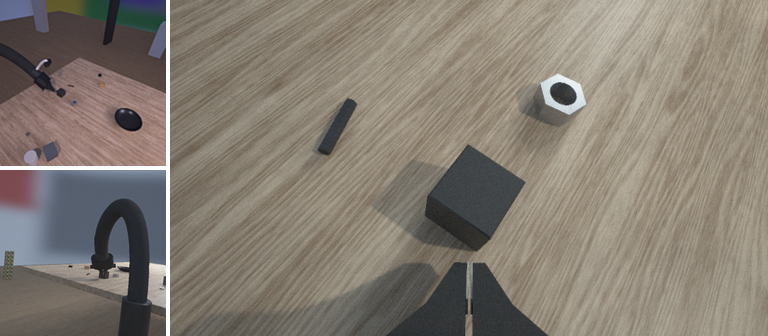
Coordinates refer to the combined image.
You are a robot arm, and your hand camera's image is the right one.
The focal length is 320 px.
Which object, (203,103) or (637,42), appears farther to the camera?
(637,42)

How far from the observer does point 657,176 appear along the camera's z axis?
0.237 metres

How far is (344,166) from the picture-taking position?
200 mm

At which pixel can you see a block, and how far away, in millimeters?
(473, 197), 164 millimeters

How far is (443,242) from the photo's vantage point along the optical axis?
19.1cm

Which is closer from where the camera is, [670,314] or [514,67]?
[670,314]

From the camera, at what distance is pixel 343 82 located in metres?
0.226

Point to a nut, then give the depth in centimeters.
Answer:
(564, 94), 24.6 centimeters

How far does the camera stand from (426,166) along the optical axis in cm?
21.0

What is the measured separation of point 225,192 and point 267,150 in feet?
0.108

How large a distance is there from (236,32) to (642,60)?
0.333 metres

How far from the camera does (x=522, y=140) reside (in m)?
0.230

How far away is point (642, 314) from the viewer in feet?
0.633

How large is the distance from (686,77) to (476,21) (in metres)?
0.198

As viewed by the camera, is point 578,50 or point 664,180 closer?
point 664,180

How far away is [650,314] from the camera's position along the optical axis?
19.3 cm

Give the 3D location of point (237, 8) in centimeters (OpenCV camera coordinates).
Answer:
(-17.3, -11.9, 23.7)

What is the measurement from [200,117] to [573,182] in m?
0.247

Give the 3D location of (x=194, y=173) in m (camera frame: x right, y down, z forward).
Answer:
(-0.159, 0.004, 0.183)
